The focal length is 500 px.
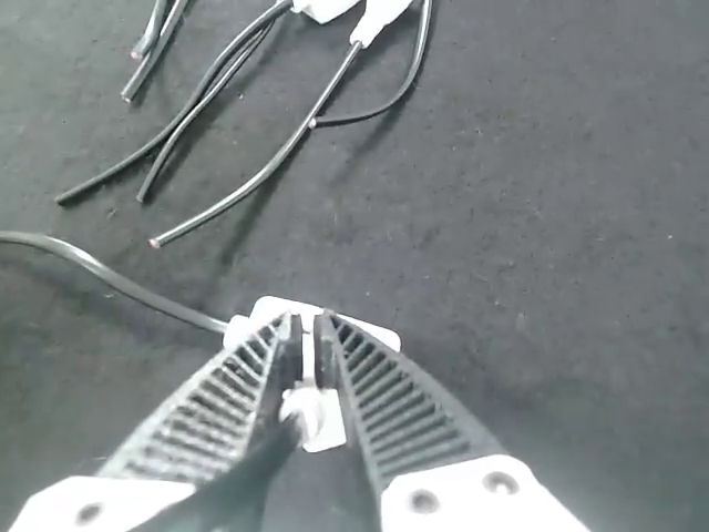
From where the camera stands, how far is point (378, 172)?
0.653 feet

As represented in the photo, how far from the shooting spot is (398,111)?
0.211 metres

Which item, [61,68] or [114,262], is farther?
[61,68]

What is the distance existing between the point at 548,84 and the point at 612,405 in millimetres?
130

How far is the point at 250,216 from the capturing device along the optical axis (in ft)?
0.638

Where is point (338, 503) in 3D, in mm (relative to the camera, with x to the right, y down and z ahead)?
(-3, 75, 154)

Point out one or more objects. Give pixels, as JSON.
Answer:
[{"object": "white plug", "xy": [264, 309]}]

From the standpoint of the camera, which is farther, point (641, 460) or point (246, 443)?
point (641, 460)

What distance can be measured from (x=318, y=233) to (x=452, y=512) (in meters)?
0.129

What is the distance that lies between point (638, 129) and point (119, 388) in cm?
21.7

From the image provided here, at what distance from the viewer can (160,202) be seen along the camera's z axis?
19.9 centimetres

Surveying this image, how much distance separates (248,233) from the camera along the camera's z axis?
0.629ft

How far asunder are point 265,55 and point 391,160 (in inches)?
3.11

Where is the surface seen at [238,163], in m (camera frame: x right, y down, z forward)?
(-0.045, -0.038, 0.204)

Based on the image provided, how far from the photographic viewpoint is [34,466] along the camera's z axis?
0.535ft

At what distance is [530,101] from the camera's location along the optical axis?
0.209m

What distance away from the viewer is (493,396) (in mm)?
164
